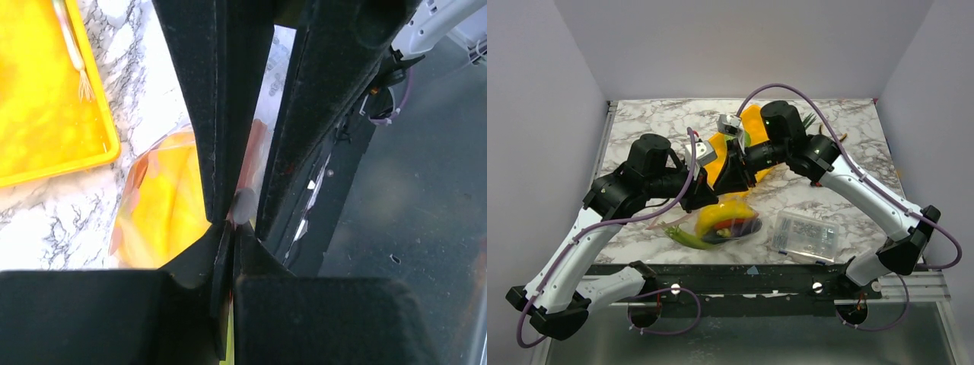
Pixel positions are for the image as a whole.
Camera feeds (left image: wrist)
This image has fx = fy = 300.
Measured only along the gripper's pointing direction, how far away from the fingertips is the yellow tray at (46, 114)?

around 250 millimetres

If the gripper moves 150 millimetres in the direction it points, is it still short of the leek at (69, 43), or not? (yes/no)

yes

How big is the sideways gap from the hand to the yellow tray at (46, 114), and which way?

264 millimetres left

